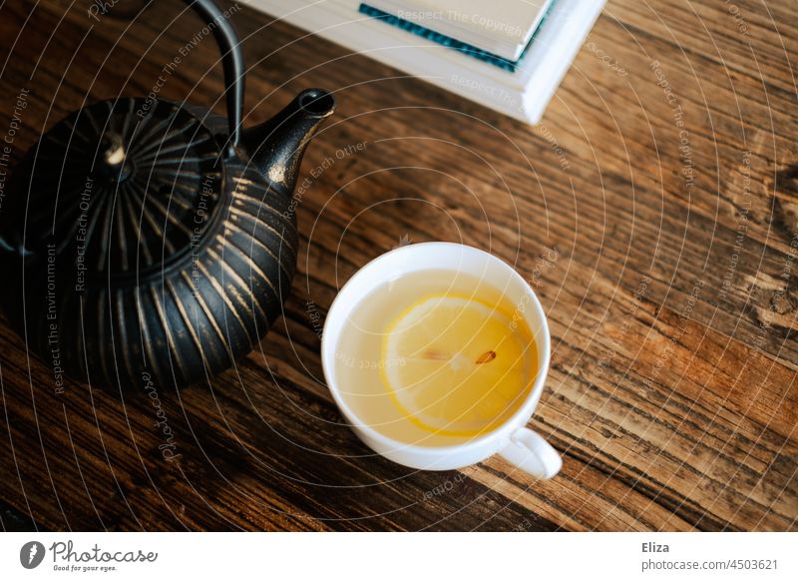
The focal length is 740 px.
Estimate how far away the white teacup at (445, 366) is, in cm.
42.1
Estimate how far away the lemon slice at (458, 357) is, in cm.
43.5
